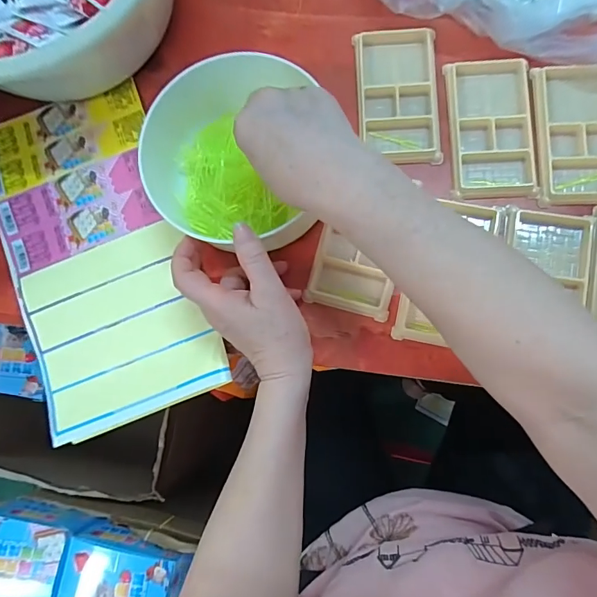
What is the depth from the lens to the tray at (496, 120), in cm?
39.7
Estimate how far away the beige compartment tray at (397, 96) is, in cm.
40.9
